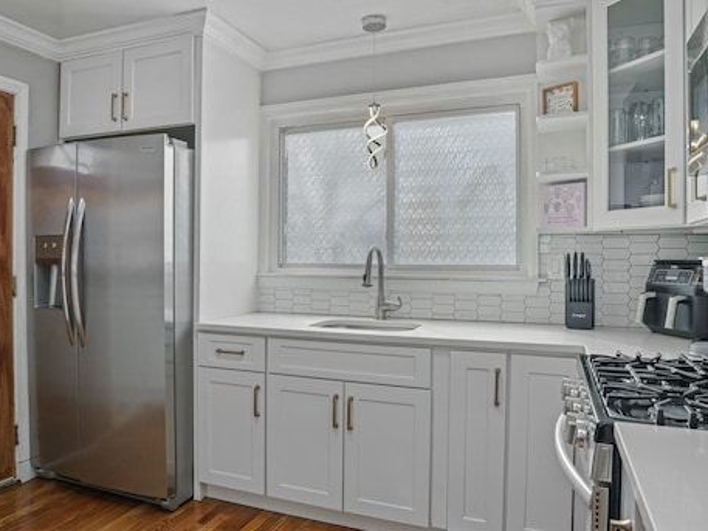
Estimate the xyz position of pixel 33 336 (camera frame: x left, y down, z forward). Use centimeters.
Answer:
(169, 37, 301)

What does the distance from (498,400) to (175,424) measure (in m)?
1.49

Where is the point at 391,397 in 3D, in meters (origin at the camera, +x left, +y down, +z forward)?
(-0.15, 0.55, 2.52)

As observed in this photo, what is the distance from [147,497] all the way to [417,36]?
2.67 metres

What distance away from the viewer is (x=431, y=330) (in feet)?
8.84

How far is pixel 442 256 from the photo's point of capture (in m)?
3.19

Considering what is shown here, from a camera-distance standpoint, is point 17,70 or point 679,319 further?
point 17,70

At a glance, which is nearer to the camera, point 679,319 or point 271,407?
point 679,319

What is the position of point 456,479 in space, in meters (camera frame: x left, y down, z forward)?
(-0.41, 0.87, 2.45)

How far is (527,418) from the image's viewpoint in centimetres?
234

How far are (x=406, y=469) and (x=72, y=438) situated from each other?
168 cm

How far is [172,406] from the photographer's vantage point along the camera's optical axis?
2.76 m

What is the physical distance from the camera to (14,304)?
9.73 ft

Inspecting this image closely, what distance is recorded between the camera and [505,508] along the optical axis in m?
2.39

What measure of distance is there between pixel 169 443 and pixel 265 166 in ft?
5.35

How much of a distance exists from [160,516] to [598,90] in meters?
2.65

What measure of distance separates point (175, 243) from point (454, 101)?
5.27ft

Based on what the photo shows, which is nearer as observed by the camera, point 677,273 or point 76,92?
point 677,273

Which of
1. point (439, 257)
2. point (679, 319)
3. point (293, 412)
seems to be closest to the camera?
point (679, 319)

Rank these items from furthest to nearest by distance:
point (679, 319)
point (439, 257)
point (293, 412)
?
point (439, 257), point (293, 412), point (679, 319)

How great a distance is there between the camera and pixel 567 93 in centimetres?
269

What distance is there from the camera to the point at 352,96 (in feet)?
10.7

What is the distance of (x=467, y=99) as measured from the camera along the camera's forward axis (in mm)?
3111
